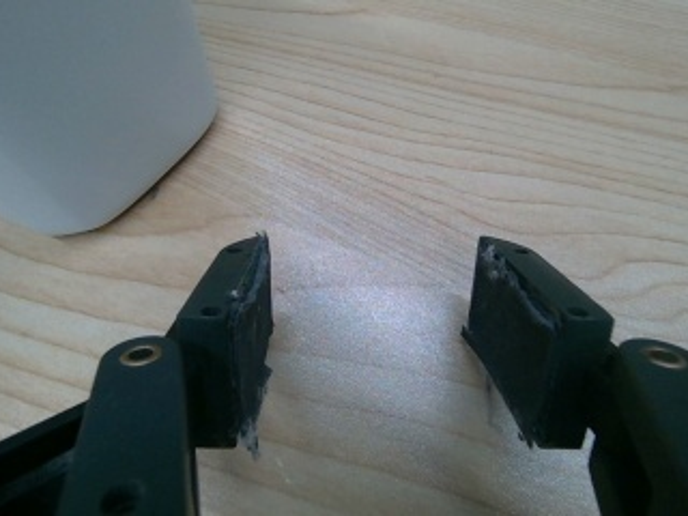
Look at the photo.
- Tell me the distance from the camera to the surface at x=319, y=244.
a. 7.8 cm
b. 12.2 cm
- b
- Determine the distance from the surface at x=319, y=244 to the surface at x=302, y=332.
a. 2.5 cm
b. 1.4 cm
c. 4.3 cm
d. 0.8 cm
- a
- Between the surface at x=317, y=82 and the surface at x=1, y=67, which is further from where the shot was taken?
a. the surface at x=317, y=82
b. the surface at x=1, y=67
- a
- Quick one: the surface at x=37, y=437 nearer the lens than the surface at x=302, y=332?
a. No
b. Yes
- b
